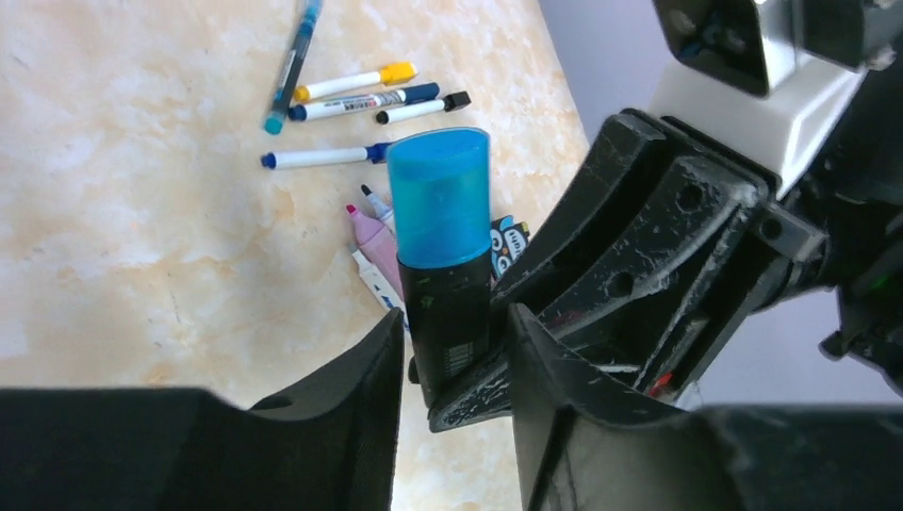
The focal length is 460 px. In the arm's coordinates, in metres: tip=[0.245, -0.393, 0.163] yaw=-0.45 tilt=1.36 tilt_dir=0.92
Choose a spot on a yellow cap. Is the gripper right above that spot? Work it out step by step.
Yellow cap: pixel (399, 71)
Where the gripper would land: (459, 315)
Gap right in the picture ≈ 0.051 m (measured in the arm's xy plane; from this camera angle, the point appears left of the landing spot)
Gap up in the picture ≈ 0.229 m
Picture right, in the arm's axes = (cos(yaw), sin(yaw)) = (cos(-0.45), sin(-0.45)) = (0.900, -0.435)
Picture up, in the arm's axes = (-sin(yaw), cos(yaw)) = (0.435, 0.900)
Move = gap right · picture right + gap up · picture up = 0.051 · (0.900, -0.435) + 0.229 · (0.435, 0.900) = (0.146, 0.184) m
New position = tip + move = (0.245, -0.393) + (0.146, 0.184) = (0.391, -0.209) m
Distance to move = √(0.146² + 0.184²) = 0.235 m
Lined up (within 0.02 m)? 0.235 ≥ 0.02, so no
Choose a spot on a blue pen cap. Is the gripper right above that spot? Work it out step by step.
Blue pen cap: pixel (437, 160)
Where the gripper would land: (459, 315)
Gap right in the picture ≈ -0.042 m
Gap up in the picture ≈ 0.021 m
Picture right, in the arm's axes = (cos(yaw), sin(yaw)) = (cos(-0.45), sin(-0.45)) = (0.900, -0.435)
Picture up, in the arm's axes = (-sin(yaw), cos(yaw)) = (0.435, 0.900)
Move = gap right · picture right + gap up · picture up = -0.042 · (0.900, -0.435) + 0.021 · (0.435, 0.900) = (-0.029, 0.037) m
New position = tip + move = (0.245, -0.393) + (-0.029, 0.037) = (0.216, -0.356) m
Distance to move = √((-0.029)² + 0.037²) = 0.047 m
Lined up (within 0.02 m)? 0.047 ≥ 0.02, so no
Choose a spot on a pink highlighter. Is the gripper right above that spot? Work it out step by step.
Pink highlighter: pixel (374, 238)
Where the gripper would land: (459, 315)
Gap right in the picture ≈ 0.046 m (measured in the arm's xy plane; from this camera angle, the point appears left of the landing spot)
Gap up in the picture ≈ 0.087 m
Picture right, in the arm's axes = (cos(yaw), sin(yaw)) = (cos(-0.45), sin(-0.45)) = (0.900, -0.435)
Picture up, in the arm's axes = (-sin(yaw), cos(yaw)) = (0.435, 0.900)
Move = gap right · picture right + gap up · picture up = 0.046 · (0.900, -0.435) + 0.087 · (0.435, 0.900) = (0.079, 0.058) m
New position = tip + move = (0.245, -0.393) + (0.079, 0.058) = (0.324, -0.335) m
Distance to move = √(0.079² + 0.058²) = 0.098 m
Lined up (within 0.02 m)? 0.098 ≥ 0.02, so no
